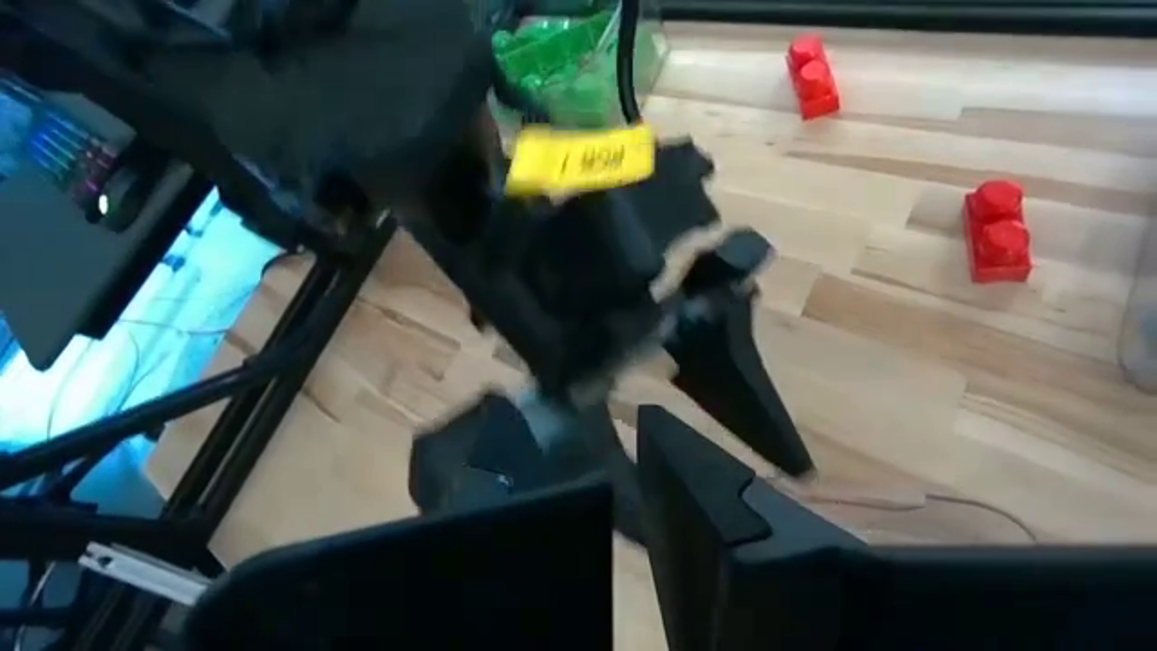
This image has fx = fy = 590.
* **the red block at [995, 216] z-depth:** 38.6cm
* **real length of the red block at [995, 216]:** 6.6cm
